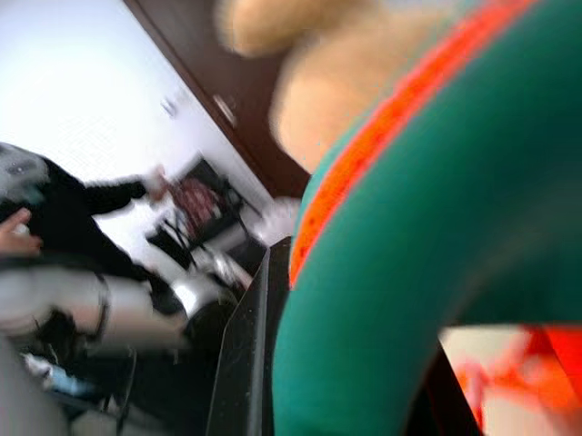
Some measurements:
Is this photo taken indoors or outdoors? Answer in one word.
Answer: Indoors
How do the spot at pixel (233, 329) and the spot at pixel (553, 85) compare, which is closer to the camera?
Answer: The nearer one is the spot at pixel (553, 85).
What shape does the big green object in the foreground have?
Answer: It is a thick, curved band that bends like an arch.
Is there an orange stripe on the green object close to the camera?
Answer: Yes, an orange stripe runs along it.
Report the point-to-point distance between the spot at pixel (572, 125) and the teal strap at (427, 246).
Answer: approx 0.028 meters
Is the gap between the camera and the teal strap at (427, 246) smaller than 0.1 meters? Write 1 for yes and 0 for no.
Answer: 1
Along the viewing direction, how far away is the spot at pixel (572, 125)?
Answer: Depth: 0.053 meters.
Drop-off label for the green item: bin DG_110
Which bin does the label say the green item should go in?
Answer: The label says it should go in bin DG_110.
